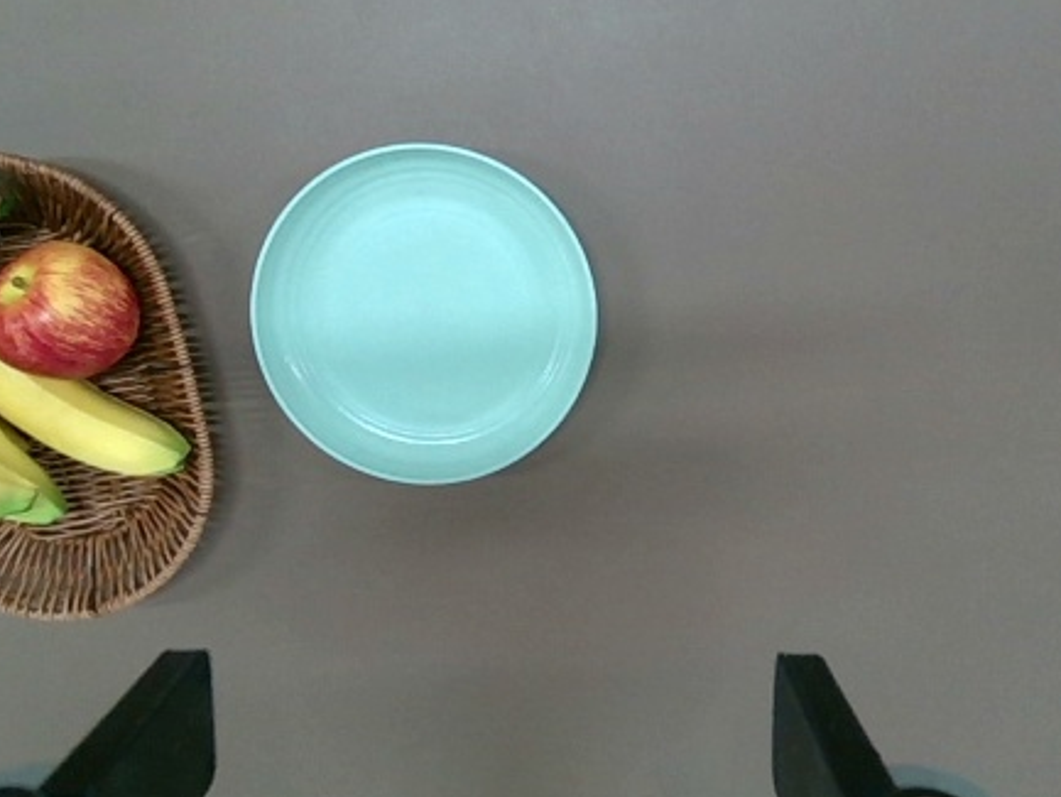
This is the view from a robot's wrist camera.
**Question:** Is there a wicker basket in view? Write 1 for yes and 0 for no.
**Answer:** 1

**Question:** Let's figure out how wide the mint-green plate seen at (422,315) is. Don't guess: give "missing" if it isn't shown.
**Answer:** In reality, the mint-green plate seen at (422,315) is 19.9 centimetres wide.

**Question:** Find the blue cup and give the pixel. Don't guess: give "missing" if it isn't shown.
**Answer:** missing

